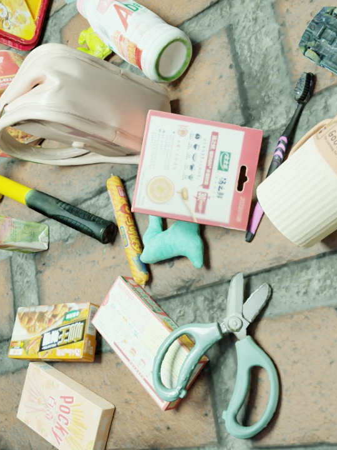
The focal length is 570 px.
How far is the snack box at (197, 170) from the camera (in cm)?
63.6
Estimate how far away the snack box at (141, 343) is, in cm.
69.1
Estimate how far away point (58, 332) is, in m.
0.782
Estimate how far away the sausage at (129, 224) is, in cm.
73.7
